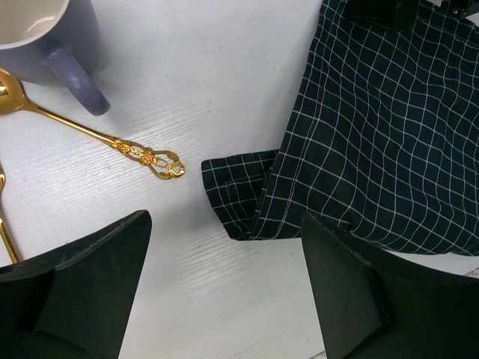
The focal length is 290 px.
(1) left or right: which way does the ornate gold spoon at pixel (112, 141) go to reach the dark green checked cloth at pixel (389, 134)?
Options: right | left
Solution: right
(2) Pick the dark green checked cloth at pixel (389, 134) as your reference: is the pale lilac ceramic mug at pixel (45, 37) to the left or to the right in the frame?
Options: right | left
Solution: left
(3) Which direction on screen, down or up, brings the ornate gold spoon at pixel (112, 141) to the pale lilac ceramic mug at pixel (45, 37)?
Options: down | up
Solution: up
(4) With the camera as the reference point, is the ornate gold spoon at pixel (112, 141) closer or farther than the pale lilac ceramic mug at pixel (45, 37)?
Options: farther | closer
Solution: farther
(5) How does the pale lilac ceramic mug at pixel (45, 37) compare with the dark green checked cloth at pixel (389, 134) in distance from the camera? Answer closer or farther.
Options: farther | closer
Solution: closer
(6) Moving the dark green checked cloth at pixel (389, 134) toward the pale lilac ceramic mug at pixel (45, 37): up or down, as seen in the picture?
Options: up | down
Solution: up
